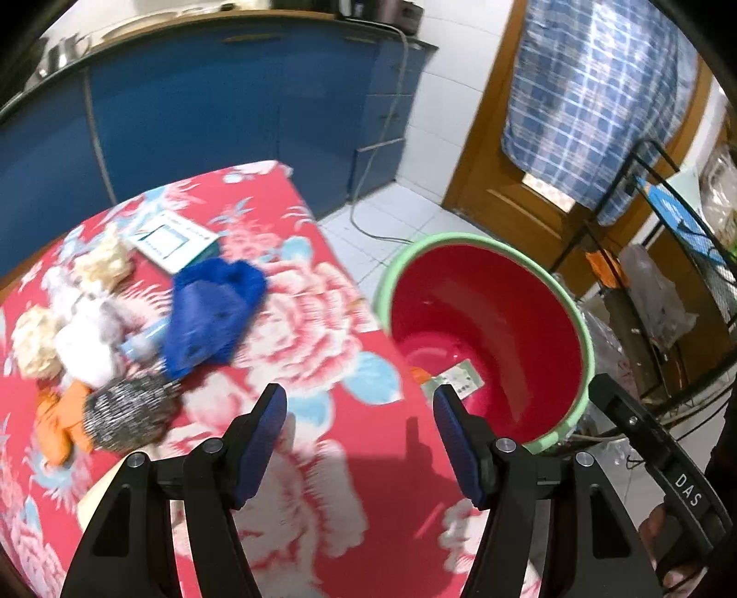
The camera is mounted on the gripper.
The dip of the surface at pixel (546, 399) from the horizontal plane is 88°.
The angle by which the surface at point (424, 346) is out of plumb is 52°.
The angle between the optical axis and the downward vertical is 39°.
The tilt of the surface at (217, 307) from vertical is 50°.
